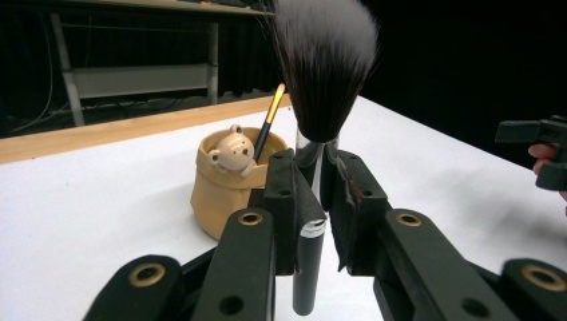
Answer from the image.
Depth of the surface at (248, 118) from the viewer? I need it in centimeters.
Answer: It's 48.3 cm away.
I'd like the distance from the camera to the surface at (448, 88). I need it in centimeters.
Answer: Around 103.7 cm.
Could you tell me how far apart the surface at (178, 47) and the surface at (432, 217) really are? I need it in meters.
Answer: Approximately 1.645 m.
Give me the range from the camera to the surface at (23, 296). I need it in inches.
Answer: The camera is 7.6 in from the surface at (23, 296).
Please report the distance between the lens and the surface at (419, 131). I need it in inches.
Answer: Roughly 21.7 in.
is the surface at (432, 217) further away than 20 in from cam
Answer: no
